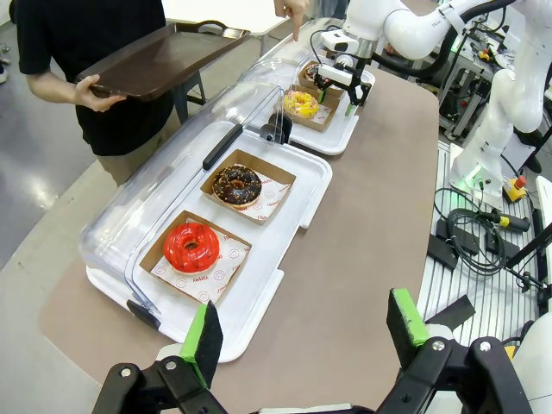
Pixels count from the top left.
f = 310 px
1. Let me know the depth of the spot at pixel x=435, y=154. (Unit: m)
The depth is 0.772 metres.
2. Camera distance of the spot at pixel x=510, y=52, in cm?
The spot at pixel x=510, y=52 sits about 174.3 centimetres away.
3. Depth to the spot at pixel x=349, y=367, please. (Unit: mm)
Somewhere near 448 millimetres.
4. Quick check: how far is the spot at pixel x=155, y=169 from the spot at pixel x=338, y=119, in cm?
About 53.1 centimetres, straight-line.
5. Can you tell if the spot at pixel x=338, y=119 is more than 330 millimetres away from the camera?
Yes.
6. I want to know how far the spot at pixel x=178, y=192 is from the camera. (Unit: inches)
Depth: 15.4 inches.
